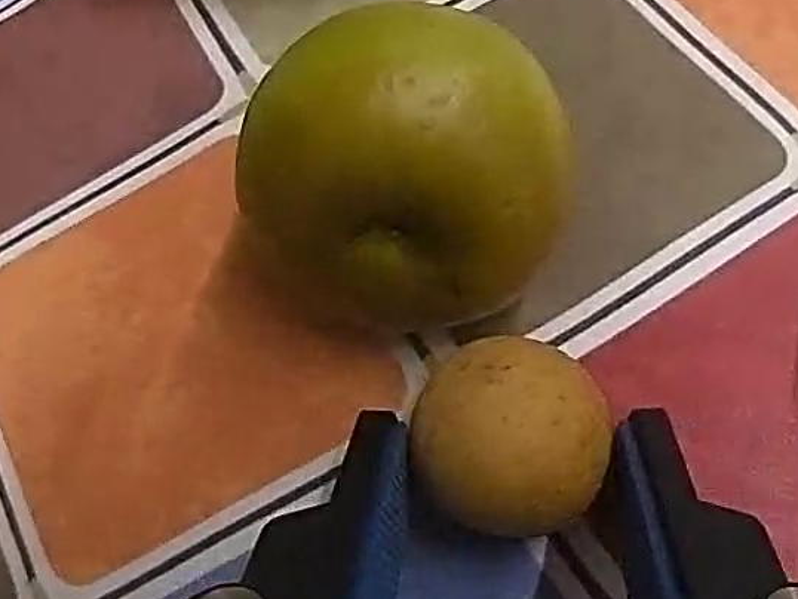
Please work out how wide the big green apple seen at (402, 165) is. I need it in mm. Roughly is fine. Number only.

47

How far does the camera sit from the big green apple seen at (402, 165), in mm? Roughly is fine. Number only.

115

